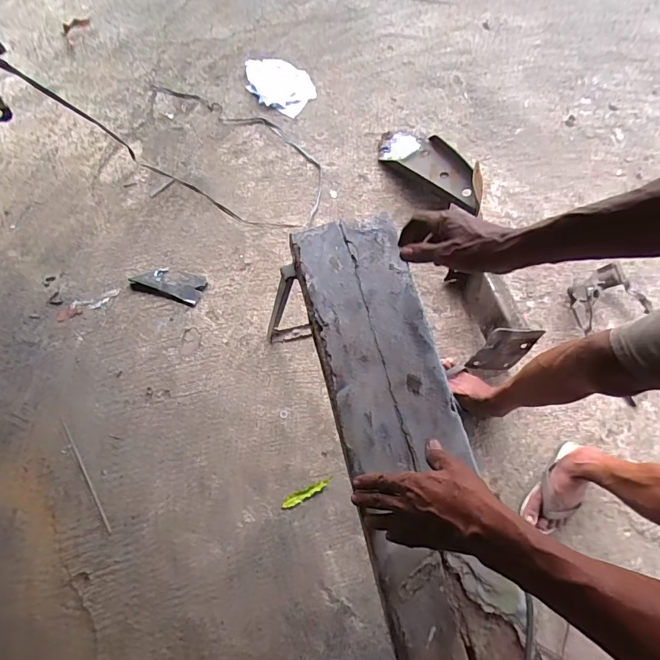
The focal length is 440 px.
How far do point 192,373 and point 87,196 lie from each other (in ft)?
1.939

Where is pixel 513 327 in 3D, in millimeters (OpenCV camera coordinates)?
(409, -5, 970)

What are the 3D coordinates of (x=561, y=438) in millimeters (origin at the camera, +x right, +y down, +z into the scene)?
(569, 268, 1072)

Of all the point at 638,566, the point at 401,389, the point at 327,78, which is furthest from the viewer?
the point at 327,78

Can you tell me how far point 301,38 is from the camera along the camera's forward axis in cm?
137.1

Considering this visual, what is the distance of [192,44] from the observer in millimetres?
1357

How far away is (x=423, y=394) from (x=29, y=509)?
907mm

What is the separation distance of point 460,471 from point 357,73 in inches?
52.32

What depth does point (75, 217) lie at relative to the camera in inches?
45.95

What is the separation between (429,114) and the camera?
4.459ft

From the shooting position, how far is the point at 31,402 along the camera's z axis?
101.3 centimetres

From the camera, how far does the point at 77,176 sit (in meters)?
1.194

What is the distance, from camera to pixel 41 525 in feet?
3.068

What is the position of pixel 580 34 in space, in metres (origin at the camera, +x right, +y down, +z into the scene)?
(0.927, -1.095, 1.614)

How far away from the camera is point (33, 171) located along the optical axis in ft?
3.949

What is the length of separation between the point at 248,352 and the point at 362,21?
116.7cm

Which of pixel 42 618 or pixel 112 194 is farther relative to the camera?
pixel 112 194

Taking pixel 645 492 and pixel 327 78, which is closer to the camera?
pixel 645 492

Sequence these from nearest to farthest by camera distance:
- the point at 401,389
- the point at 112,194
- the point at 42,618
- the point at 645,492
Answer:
1. the point at 401,389
2. the point at 645,492
3. the point at 42,618
4. the point at 112,194

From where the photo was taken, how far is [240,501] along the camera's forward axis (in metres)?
0.956

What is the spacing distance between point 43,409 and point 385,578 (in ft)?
2.895

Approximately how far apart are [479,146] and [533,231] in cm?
102.8

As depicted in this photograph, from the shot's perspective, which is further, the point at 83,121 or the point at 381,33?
the point at 381,33
